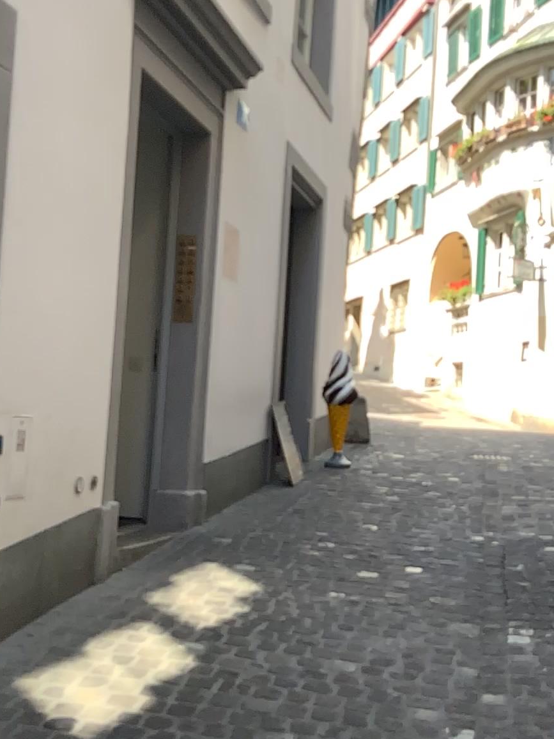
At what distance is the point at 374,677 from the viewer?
3519 millimetres

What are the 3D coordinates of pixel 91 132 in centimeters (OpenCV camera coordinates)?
(-79, -101, 433)

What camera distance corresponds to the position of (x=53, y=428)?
13.5 ft

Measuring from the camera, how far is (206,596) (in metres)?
4.36

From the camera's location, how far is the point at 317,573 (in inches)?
190

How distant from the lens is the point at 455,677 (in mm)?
3550

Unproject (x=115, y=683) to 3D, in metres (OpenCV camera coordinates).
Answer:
(-0.52, 1.02, 3.34)

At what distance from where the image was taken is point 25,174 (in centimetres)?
369

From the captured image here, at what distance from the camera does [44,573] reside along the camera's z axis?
4042 millimetres

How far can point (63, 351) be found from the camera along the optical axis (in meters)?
4.17

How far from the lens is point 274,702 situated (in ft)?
10.7
